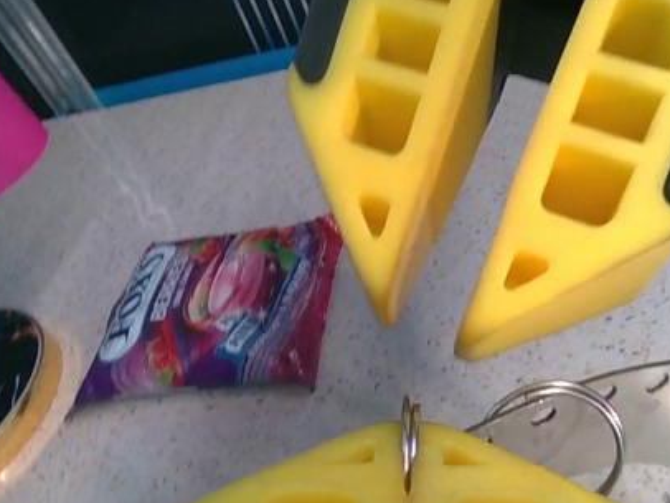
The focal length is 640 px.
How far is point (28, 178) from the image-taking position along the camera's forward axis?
0.679 meters

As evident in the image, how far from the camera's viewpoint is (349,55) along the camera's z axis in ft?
0.317

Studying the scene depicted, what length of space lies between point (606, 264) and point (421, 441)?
3.4 cm

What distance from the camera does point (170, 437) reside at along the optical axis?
37.4cm

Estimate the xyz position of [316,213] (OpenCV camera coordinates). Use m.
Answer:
(-0.013, -0.028, 0.473)

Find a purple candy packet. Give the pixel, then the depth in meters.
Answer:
(212,312), 0.390 meters

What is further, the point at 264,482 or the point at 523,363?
the point at 523,363

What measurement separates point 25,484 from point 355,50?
1.244 feet

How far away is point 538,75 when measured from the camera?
0.477 ft

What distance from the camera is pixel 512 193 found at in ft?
0.290

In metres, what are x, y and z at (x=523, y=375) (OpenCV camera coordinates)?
(0.096, 0.063, 0.319)

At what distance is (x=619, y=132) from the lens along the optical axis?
92mm

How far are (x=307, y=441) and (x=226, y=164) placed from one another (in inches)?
11.67

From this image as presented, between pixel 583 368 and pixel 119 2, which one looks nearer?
pixel 583 368

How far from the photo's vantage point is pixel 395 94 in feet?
0.313

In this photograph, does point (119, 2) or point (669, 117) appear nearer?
point (669, 117)

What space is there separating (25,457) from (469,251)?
11.51 inches

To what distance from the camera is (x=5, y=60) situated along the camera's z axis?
0.754 meters

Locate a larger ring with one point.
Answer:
[566,406]
